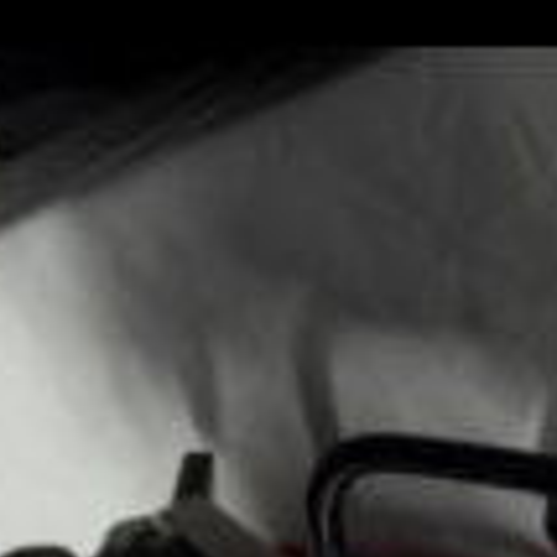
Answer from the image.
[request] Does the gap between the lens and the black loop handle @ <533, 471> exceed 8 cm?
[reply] yes
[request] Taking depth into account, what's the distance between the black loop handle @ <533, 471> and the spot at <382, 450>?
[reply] 3.1 cm
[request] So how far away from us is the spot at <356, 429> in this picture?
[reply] 16.0 cm
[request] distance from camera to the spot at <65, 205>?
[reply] 15.1 cm
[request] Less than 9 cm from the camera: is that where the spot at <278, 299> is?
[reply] no
